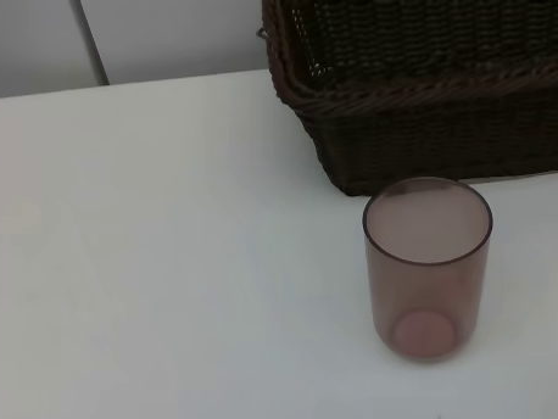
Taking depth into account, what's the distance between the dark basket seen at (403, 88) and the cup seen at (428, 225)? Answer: 0.097 m
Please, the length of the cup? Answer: 0.109 m
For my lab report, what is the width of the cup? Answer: 0.063 m
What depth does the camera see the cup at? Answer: 0.428 m
